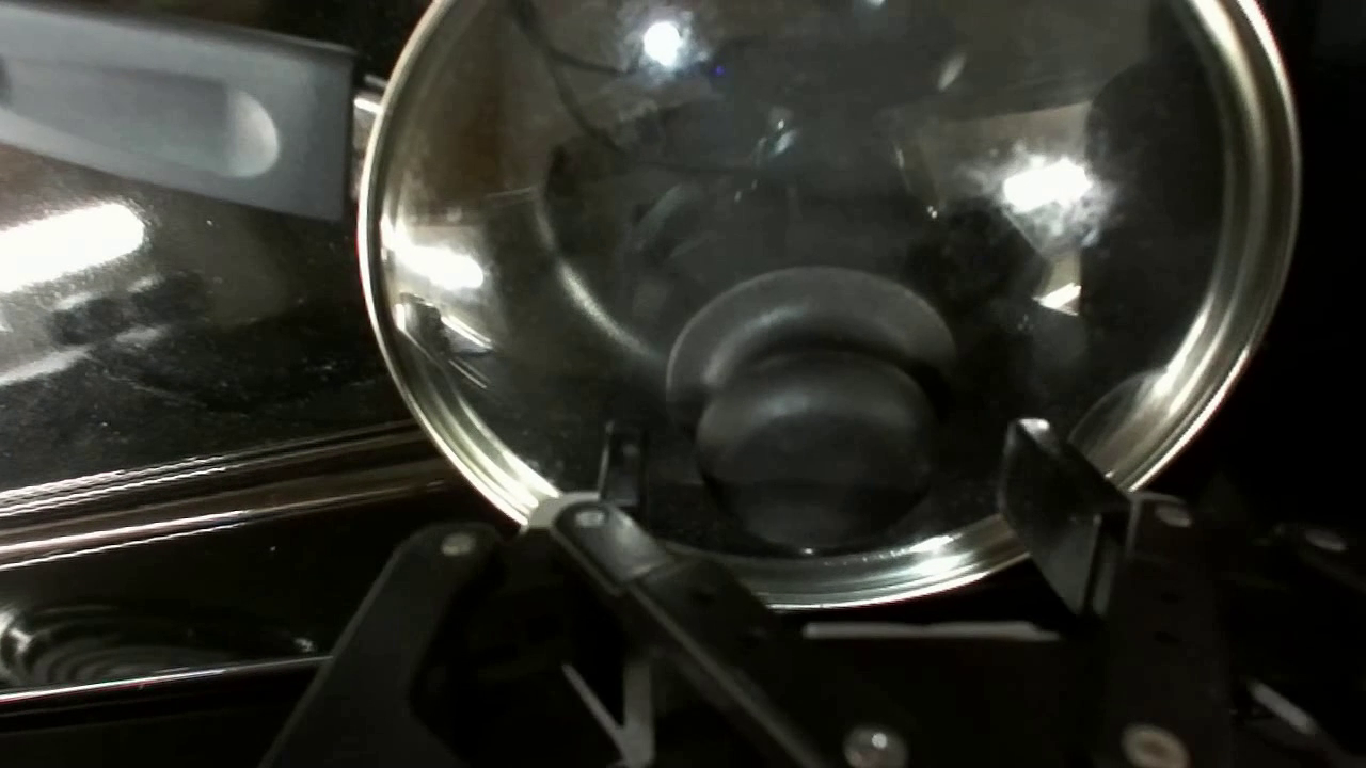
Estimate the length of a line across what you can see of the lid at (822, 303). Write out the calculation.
True size ≈ 19.5 cm
Edges: (371, 303), (1273, 303)
Size in pixels = 1273 - 371 = 902 px
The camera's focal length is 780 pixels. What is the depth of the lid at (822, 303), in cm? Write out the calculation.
Distance from the camera = focal length × true size / size in pixels = 780 × 19.5 / 902 = 16.9 cm
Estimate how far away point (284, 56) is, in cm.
15.6
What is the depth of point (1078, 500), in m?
0.137
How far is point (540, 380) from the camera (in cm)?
20.7
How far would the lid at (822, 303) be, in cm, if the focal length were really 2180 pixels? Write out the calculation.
Distance from the camera = focal length × true size / size in pixels = 2180 × 19.5 / 902 = 47.1 cm
